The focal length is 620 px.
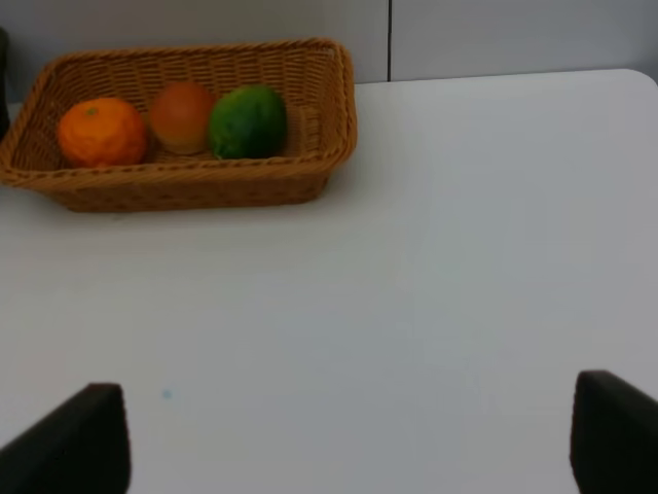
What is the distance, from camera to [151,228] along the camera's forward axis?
542mm

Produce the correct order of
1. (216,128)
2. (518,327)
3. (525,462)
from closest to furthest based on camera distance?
1. (525,462)
2. (518,327)
3. (216,128)

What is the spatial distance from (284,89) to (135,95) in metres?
0.15

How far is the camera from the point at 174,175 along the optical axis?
1.607ft

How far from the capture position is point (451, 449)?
0.39m

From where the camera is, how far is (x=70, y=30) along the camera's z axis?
616mm

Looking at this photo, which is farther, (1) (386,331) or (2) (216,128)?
(2) (216,128)

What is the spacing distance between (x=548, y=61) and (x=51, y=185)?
49.2 cm

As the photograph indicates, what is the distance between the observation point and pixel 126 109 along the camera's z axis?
1.828 feet

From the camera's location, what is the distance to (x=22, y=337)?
0.47 meters

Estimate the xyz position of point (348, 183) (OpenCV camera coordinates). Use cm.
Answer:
(1.9, -6.1, 56.3)

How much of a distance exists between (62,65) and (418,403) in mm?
472

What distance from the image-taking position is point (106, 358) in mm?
454

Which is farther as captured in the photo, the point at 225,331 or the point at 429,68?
the point at 429,68

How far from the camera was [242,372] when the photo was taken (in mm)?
437

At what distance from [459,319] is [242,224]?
204mm

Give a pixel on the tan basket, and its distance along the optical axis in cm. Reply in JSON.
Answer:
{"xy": [308, 176], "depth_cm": 49.9}

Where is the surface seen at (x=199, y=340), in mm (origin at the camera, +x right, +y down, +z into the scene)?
(-94, 66, 459)
